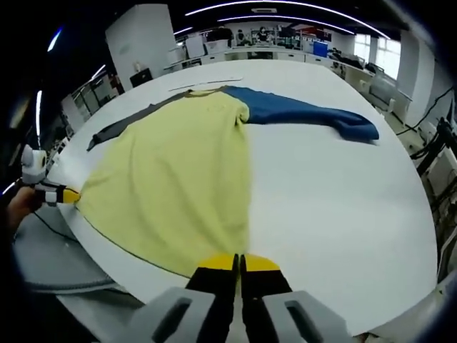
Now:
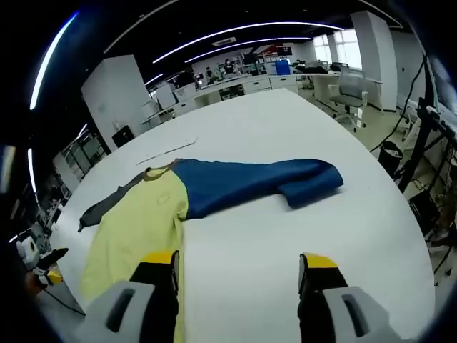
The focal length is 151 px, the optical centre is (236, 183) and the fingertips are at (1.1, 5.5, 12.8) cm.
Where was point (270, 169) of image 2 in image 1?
[325, 109]
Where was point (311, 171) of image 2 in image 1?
[357, 121]
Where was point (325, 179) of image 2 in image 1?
[367, 129]
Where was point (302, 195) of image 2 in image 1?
[352, 131]
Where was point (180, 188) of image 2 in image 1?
[236, 102]
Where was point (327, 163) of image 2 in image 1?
[368, 121]
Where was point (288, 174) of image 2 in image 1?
[340, 115]
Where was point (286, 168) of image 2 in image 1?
[338, 112]
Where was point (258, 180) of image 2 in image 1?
[317, 110]
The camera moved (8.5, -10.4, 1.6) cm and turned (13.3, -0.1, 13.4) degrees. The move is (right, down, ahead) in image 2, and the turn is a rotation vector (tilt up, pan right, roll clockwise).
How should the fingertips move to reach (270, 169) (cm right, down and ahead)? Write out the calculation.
In image 1: (325, 109)
Lens distortion: too large to triangulate
Depth ~ 24.8 cm
Right of the camera ~ 5.8 cm
Down from the camera ~ -2.4 cm
Offset = (right, down, depth) - fingertips = (5.8, -2.4, 24.8) - (1.1, 5.5, 12.8) = (4.7, -7.9, 12.0) cm
Would closing now pinch that exact spot? no
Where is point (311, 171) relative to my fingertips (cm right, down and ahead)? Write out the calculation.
In image 1: (357, 121)
Lens distortion: too large to triangulate
Depth ~ 21.3 cm
Right of the camera ~ 11.6 cm
Down from the camera ~ -1.8 cm
Offset = (right, down, depth) - fingertips = (11.6, -1.8, 21.3) - (1.1, 5.5, 12.8) = (10.5, -7.3, 8.5) cm
Would closing now pinch that exact spot? no
